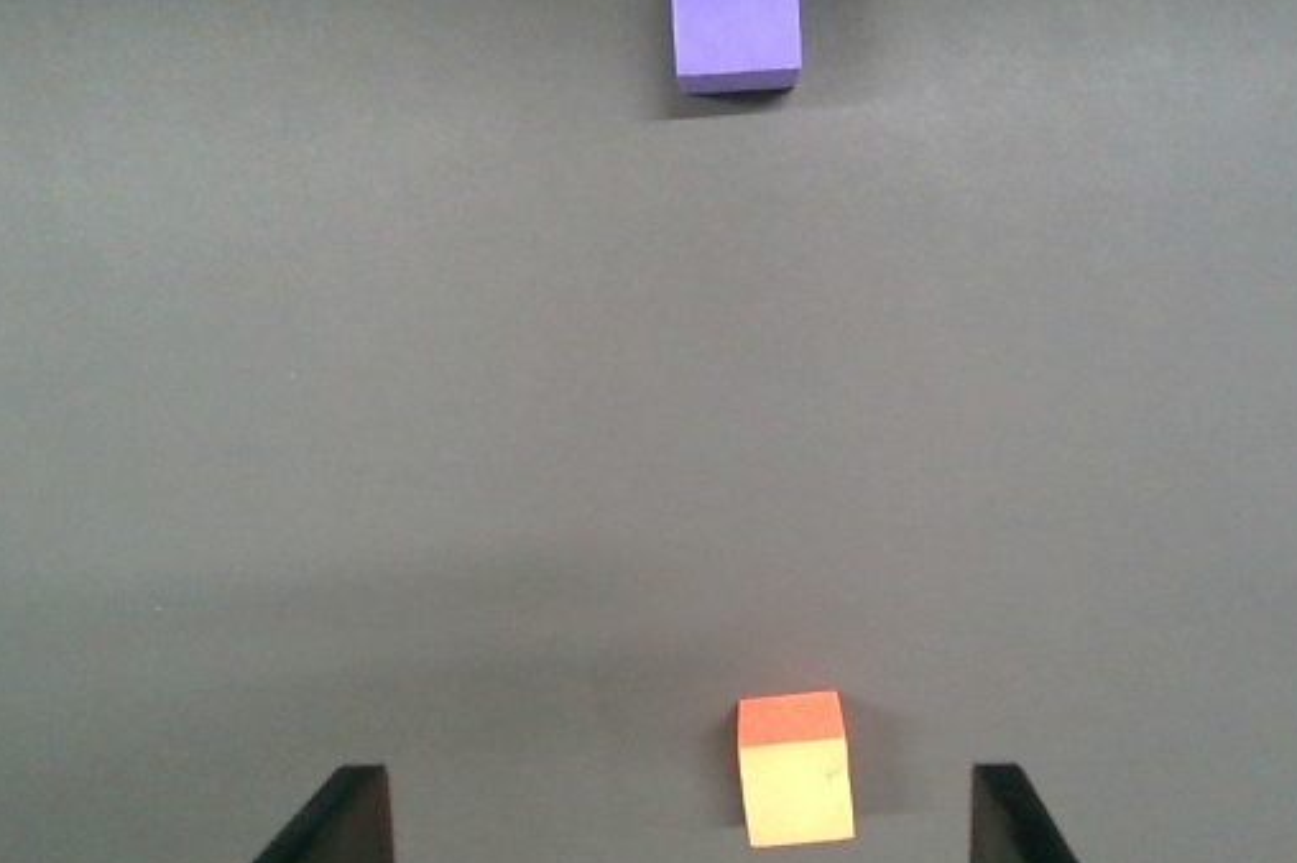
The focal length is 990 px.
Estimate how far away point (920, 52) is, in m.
0.53
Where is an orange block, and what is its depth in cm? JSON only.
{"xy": [795, 769], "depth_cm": 55.2}
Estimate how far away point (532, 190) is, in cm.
54.9
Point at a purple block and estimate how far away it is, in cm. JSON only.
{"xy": [736, 14], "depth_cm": 47.3}
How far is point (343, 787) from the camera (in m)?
0.14
